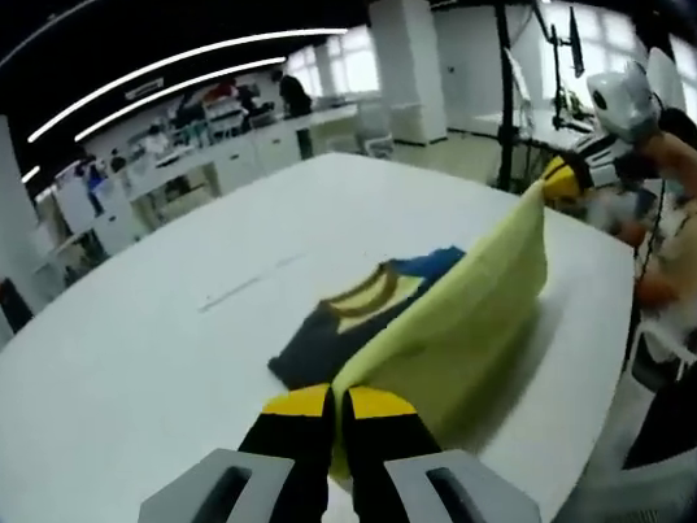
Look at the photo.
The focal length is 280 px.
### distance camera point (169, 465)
211mm

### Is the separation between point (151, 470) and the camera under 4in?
Nope

